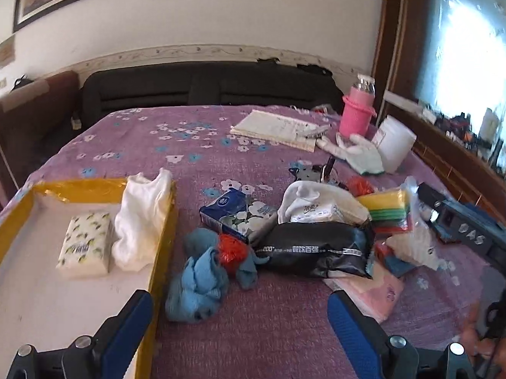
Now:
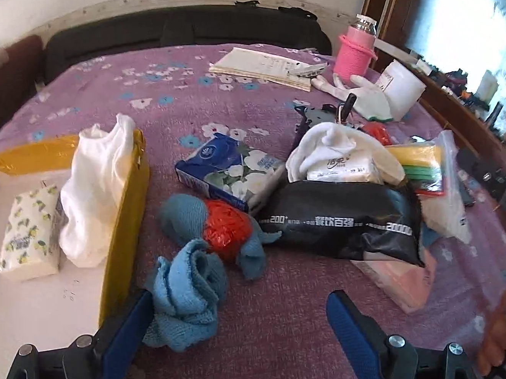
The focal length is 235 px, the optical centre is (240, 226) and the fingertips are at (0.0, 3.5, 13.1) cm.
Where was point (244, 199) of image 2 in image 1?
[246, 235]
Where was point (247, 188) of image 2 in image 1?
[248, 227]
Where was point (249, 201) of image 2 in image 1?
[249, 236]
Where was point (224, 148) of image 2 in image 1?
[235, 199]
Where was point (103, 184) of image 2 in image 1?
[147, 216]
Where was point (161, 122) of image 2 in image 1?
[190, 176]
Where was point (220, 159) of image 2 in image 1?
[231, 207]
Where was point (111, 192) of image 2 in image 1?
[153, 222]
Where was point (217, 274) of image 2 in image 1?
[220, 276]
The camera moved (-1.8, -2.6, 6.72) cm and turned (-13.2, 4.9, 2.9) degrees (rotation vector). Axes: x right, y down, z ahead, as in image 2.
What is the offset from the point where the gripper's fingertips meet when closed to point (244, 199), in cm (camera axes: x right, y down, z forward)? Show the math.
Match in image 1: (246, 235)
Lens distortion: small
Corrected for the turn = (246, 235) rotated by (13.2, -4.9, -2.9) degrees = (225, 180)
Disparity in x = 225 - 244 = -19 px
Pixels from centre = 225 - 240 = -15 px
Depth = (focal length * move right - pixels from centre * move ahead) / disparity = (235 * (-1.8) - (-15) * 6.72) / (-19) = (-423 - (-100.8)) / (-19) = -322.2 / (-19) = 17.0 cm
Right of the camera = (x - centre x) * depth / focal length = (244 - 240) * 17.0 / 235 = 0.3 cm
Down from the camera = (y - centre y) * depth / focal length = (199 - 226) * 17.0 / 235 = -2.0 cm
From the fingertips = (right, down, depth) - fingertips = (0.3, -2.0, 17.0) - (0.0, 3.5, 13.1) = (0.3, -5.5, 3.9) cm
Between the fingers? no
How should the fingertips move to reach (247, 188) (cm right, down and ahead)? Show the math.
Match in image 1: (248, 227)
Lens distortion: small
Corrected for the turn = (248, 227) rotated by (13.2, -4.9, -2.9) degrees = (226, 172)
Disparity in x = 226 - 247 = -21 px
Pixels from centre = 226 - 240 = -14 px
Depth = (focal length * move right - pixels from centre * move ahead) / disparity = (235 * (-1.8) - (-14) * 6.72) / (-21) = (-423 - (-94.08)) / (-21) = -328.92 / (-21) = 15.7 cm
Right of the camera = (x - centre x) * depth / focal length = (247 - 240) * 15.7 / 235 = 0.5 cm
Down from the camera = (y - centre y) * depth / focal length = (188 - 226) * 15.7 / 235 = -2.5 cm
From the fingertips = (right, down, depth) - fingertips = (0.5, -2.5, 15.7) - (0.0, 3.5, 13.1) = (0.5, -6.0, 2.6) cm
Between the fingers? no
